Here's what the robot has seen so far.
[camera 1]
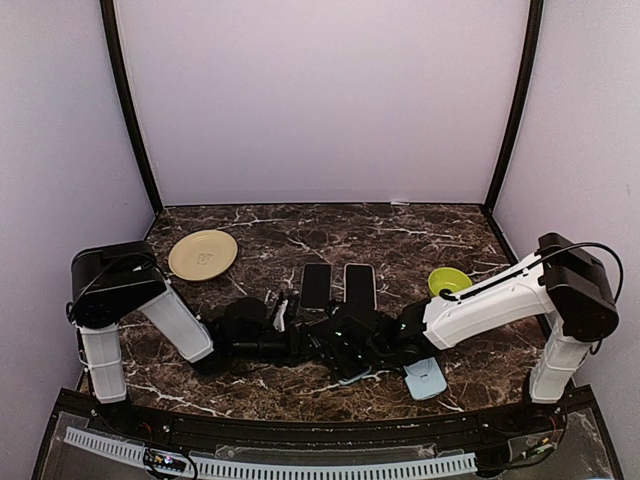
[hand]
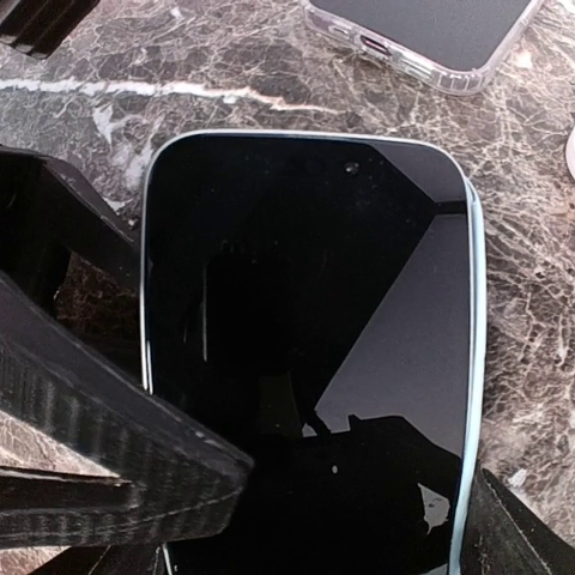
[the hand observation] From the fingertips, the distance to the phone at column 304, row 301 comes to 2.0 inches.
